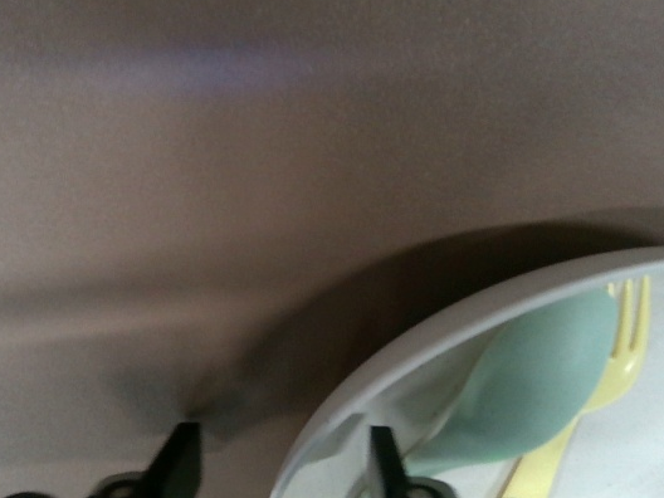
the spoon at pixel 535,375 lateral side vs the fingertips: Right
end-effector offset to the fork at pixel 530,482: 9.7 cm right, 2.1 cm down and 2.9 cm forward
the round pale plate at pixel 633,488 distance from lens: 21.1 cm
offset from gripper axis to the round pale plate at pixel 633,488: 15.0 cm right and 3.2 cm down
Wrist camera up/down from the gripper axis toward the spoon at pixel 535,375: Up
